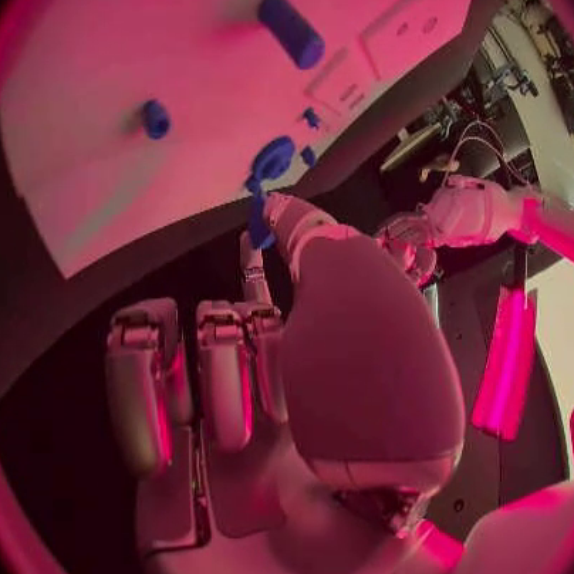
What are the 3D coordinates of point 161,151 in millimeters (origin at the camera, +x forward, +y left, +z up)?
(105, 89, 75)

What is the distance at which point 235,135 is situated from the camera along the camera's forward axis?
0.500ft

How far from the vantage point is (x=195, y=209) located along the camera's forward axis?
0.713 ft

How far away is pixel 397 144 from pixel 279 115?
5.522 feet

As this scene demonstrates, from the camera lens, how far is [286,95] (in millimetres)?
142

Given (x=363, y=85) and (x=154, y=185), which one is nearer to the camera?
(x=154, y=185)

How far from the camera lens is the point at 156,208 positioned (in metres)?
0.159

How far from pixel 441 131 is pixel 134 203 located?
178.6cm

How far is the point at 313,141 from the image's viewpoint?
0.862ft

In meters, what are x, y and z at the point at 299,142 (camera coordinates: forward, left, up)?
(0.242, -0.015, 0.163)

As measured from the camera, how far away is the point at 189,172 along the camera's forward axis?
0.154m

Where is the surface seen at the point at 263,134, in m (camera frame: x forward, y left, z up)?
(0.179, 0.026, 0.129)

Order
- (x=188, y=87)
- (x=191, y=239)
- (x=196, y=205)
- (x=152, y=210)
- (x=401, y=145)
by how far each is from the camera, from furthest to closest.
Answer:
1. (x=401, y=145)
2. (x=191, y=239)
3. (x=196, y=205)
4. (x=152, y=210)
5. (x=188, y=87)

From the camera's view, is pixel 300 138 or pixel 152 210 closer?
pixel 152 210

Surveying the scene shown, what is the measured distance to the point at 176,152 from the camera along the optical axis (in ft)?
0.394

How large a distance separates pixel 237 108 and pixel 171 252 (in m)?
0.231

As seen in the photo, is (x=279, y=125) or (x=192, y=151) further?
(x=279, y=125)

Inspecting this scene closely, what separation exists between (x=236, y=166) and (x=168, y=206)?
0.084m

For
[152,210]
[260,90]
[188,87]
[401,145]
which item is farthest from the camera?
[401,145]

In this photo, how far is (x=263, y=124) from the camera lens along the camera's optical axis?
0.163m

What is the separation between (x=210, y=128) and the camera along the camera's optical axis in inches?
4.91

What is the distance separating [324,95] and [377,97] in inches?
5.63

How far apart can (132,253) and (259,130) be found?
19.7 cm
